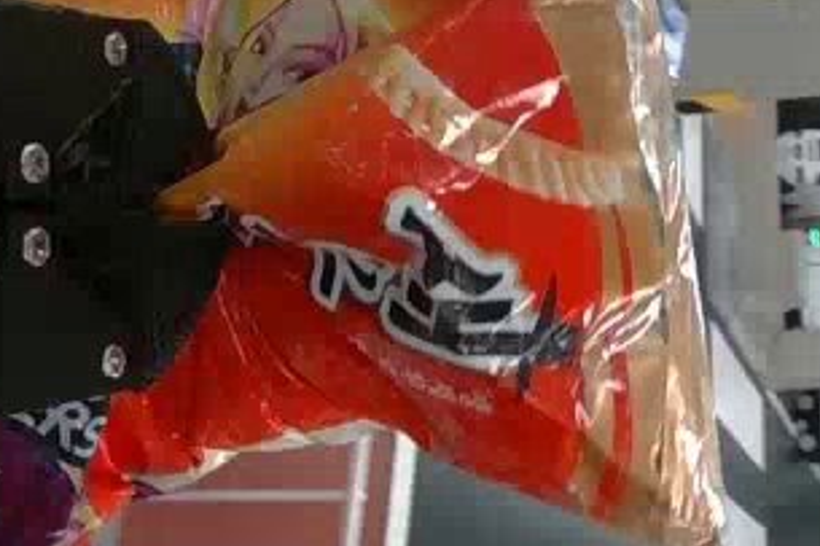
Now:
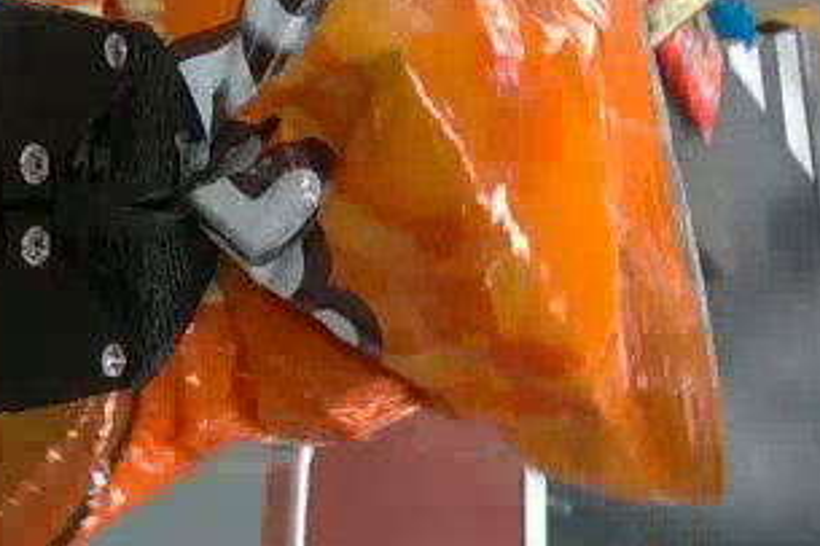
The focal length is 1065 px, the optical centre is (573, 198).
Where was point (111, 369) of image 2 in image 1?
on the gripper
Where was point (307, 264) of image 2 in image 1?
moved
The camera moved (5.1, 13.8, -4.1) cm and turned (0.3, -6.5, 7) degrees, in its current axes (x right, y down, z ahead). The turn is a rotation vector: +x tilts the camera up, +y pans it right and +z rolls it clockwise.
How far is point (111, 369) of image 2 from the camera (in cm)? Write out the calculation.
Same point in image 1: it moves with the camera, so can't triangulate
Depth ≈ 14.2 cm
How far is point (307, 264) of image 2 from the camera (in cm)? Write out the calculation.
Same point in image 1: it moved, so can't triangulate
Depth ≈ 15.6 cm
